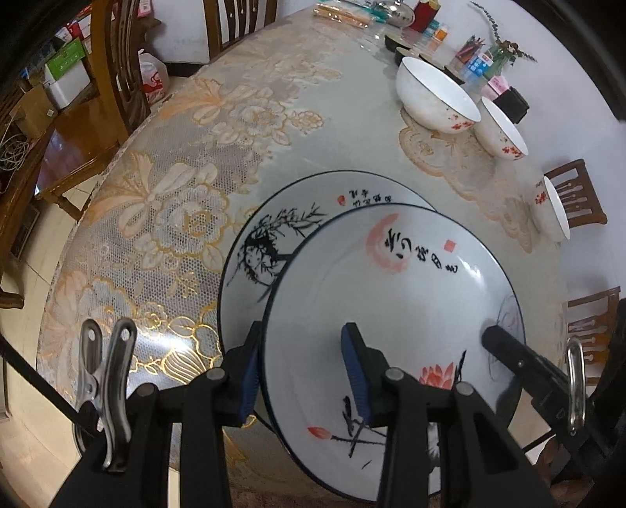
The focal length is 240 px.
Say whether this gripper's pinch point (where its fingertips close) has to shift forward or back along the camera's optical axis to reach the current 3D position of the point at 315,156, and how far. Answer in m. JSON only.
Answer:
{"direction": "forward", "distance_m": 0.063}

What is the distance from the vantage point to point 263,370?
0.091 meters

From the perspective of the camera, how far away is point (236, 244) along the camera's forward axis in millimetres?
115

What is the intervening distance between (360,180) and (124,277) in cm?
17.7

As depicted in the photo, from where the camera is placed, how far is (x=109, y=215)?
14.3 cm

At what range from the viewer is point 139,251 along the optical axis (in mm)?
144

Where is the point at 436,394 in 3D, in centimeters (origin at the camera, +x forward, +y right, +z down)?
(6.5, 4.6, 4.4)

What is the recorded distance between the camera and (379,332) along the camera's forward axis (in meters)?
0.134

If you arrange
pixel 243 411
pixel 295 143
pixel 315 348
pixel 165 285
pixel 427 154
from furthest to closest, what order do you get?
1. pixel 427 154
2. pixel 295 143
3. pixel 165 285
4. pixel 315 348
5. pixel 243 411

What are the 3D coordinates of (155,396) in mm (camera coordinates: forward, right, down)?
(62, -51, 45)

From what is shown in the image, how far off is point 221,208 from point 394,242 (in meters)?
0.123

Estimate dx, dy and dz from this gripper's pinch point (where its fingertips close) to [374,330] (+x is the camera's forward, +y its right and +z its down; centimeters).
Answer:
(0.3, 4.2, 0.3)

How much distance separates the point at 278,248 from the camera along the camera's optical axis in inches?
5.57

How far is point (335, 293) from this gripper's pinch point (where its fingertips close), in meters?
0.027

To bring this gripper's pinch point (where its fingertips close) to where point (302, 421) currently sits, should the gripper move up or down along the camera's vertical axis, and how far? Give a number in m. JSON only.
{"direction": "down", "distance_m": 0.035}

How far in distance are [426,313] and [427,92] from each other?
230 millimetres

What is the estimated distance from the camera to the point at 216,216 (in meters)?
0.162

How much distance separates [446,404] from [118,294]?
196 millimetres

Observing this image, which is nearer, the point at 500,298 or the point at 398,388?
the point at 398,388

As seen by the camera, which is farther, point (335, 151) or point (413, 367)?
point (335, 151)

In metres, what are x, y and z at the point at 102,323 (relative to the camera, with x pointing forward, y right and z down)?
(0.125, -0.146, 0.041)

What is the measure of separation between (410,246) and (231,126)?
7.19 inches

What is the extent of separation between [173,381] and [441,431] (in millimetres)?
153

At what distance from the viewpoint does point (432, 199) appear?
0.215m

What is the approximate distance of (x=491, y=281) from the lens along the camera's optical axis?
5.24 inches

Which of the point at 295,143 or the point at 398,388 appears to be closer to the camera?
the point at 398,388

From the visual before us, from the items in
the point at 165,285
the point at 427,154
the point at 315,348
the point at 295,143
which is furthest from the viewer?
the point at 427,154
